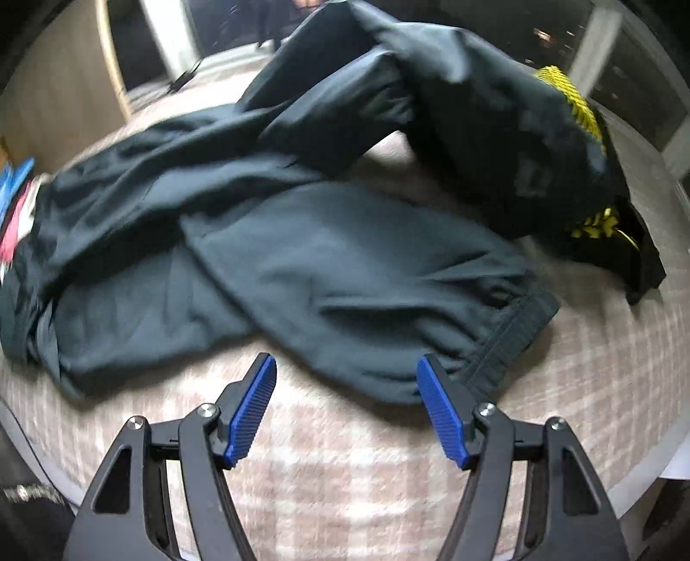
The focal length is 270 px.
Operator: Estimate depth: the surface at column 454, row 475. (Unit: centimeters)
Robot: 11.2cm
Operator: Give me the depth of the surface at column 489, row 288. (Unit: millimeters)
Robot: 135mm
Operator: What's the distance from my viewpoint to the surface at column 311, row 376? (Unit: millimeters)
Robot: 138mm
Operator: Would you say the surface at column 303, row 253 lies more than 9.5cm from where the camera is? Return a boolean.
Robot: true
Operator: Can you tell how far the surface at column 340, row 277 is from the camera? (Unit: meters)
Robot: 0.147m
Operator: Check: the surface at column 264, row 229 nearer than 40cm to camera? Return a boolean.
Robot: true
